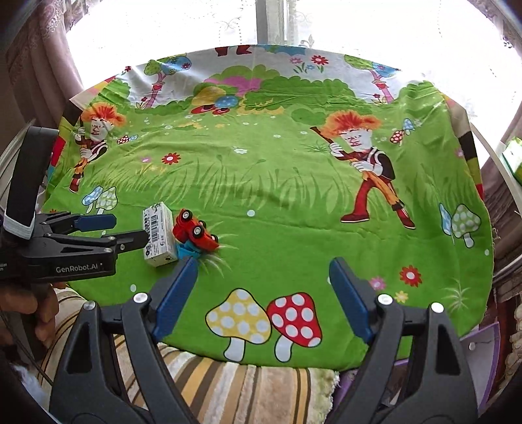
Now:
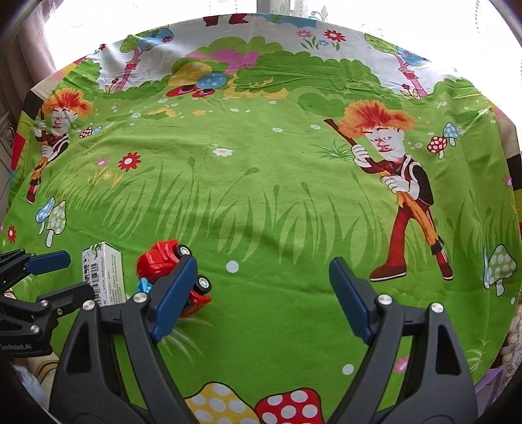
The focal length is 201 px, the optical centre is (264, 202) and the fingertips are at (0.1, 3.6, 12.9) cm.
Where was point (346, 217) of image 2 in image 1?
[323, 185]
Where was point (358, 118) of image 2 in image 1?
[336, 124]
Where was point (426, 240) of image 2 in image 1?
[387, 201]
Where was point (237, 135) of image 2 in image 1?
[249, 140]
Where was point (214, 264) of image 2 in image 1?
[239, 213]
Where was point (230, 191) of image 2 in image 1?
[247, 173]
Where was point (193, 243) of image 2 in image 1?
[225, 202]
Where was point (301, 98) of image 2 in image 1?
[294, 113]
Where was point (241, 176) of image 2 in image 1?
[254, 164]
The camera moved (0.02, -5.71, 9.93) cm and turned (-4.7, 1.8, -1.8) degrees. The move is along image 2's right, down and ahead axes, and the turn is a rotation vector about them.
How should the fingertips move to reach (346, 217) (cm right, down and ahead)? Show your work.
In image 1: (323, 185)
Lens distortion: small
With the camera's turn undone = (323, 185) rotated by (4.7, -1.8, 1.8) degrees = (318, 170)
Disparity in y = 170 - 217 = -47 px
Pixels from centre = 170 - 202 = -32 px
Depth = (focal length * move down - pixels from centre * move ahead) / disparity = (201 * (-5.71) - (-32) * 9.93) / (-47) = (-1147.71 - (-317.76)) / (-47) = -829.95 / (-47) = 17.7 cm
Right of the camera ~ 7.7 cm
Down from the camera ~ 1.4 cm
From the fingertips = (right, down, depth) - fingertips = (7.7, 1.4, 17.7) - (0.1, 3.6, 12.9) = (7.6, -2.2, 4.8) cm
Between the fingers? no
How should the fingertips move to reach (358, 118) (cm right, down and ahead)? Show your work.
In image 1: (336, 124)
Lens distortion: too large to triangulate
Depth ~ 24.9 cm
Right of the camera ~ 13.7 cm
Down from the camera ~ -12.2 cm
From the fingertips = (right, down, depth) - fingertips = (13.7, -12.2, 24.9) - (0.1, 3.6, 12.9) = (13.6, -15.8, 12.0) cm
Between the fingers? no
